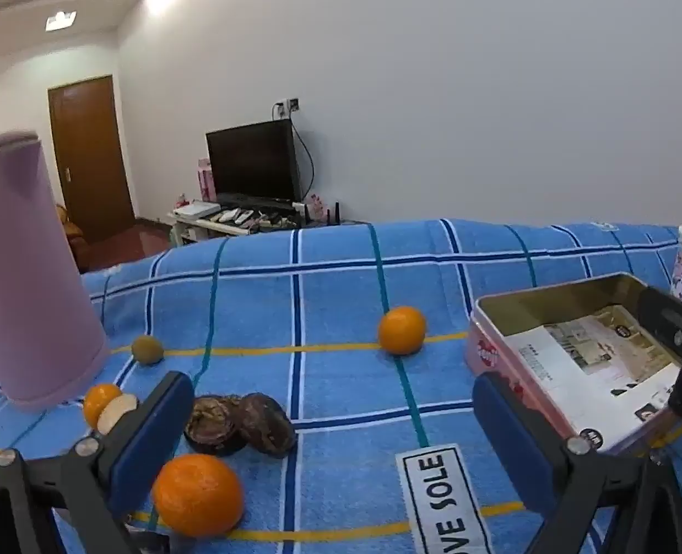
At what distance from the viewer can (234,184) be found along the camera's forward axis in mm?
1974

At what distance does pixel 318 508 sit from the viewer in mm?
144

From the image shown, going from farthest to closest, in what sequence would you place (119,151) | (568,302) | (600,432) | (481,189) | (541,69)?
1. (119,151)
2. (481,189)
3. (541,69)
4. (568,302)
5. (600,432)

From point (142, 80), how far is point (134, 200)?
5.454ft

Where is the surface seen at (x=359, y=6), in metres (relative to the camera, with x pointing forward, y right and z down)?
(1.171, 0.094, -1.236)

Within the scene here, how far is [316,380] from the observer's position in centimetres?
23.7

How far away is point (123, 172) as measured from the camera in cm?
348.4

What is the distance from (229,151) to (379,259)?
1.869m

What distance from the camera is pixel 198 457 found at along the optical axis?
142 mm

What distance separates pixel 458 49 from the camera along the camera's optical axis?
1.038 m

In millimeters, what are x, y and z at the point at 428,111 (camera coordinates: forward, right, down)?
(1230, 363, -677)

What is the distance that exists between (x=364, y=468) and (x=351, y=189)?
5.121 feet

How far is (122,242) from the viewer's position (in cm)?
328.4

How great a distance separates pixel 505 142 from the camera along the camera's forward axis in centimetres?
109.4

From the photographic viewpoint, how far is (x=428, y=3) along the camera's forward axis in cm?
100.1

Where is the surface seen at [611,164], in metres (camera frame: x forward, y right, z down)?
(0.853, 0.954, -0.394)

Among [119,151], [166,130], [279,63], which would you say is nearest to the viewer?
[279,63]

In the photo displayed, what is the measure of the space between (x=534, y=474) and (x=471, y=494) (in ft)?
0.340

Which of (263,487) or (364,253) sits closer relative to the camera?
(263,487)

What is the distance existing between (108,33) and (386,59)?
4.058m

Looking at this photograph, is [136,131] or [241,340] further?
[136,131]

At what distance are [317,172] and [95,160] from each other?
3.320 m
